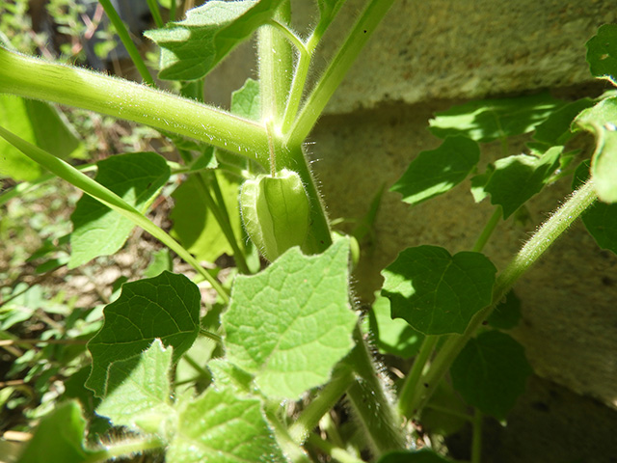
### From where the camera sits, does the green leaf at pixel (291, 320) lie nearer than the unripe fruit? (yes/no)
yes

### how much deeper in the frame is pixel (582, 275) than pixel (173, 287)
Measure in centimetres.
6.7 cm

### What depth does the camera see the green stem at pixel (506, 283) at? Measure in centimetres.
20.1 cm

